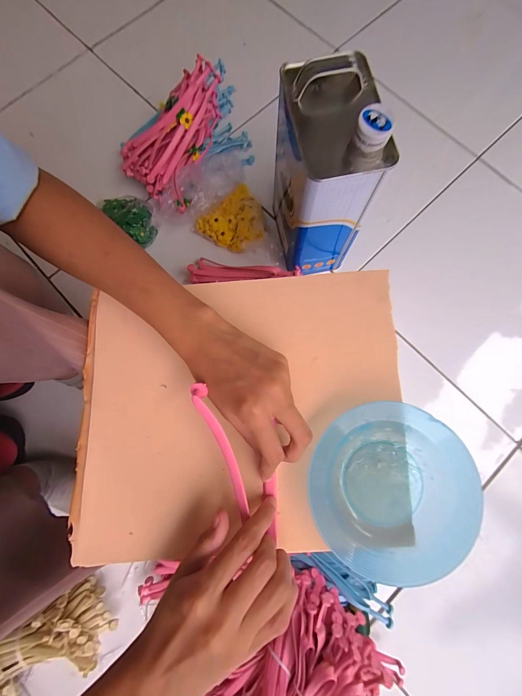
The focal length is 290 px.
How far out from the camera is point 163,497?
247 mm

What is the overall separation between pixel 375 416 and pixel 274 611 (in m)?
0.152

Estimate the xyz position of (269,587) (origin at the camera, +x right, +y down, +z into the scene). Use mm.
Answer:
(6, 156, 189)

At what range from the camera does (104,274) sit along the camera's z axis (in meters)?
0.236

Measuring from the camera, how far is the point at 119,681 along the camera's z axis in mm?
188

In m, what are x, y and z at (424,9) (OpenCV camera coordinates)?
(0.388, -0.807, 0.689)

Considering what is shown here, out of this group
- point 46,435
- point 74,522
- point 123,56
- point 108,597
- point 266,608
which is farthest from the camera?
point 123,56

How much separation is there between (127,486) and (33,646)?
0.376 m

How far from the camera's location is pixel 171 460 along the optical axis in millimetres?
254

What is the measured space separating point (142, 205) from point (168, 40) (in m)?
0.461

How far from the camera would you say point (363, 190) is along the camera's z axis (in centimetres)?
34.7

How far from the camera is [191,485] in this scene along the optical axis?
0.248 metres

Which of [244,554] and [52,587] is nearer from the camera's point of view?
[244,554]

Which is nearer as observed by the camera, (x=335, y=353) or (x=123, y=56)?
(x=335, y=353)

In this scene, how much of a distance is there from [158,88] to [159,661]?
1.026 m

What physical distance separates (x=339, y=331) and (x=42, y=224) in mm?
268

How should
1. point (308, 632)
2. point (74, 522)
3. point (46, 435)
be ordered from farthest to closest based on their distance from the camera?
1. point (46, 435)
2. point (308, 632)
3. point (74, 522)

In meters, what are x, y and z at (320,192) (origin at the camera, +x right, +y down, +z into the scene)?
(0.069, -0.181, 0.335)

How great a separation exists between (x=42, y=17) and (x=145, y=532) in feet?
3.551

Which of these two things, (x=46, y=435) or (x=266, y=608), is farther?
(x=46, y=435)

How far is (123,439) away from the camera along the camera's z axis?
25.4cm

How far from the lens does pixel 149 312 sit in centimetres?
23.2

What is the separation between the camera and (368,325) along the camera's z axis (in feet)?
0.903
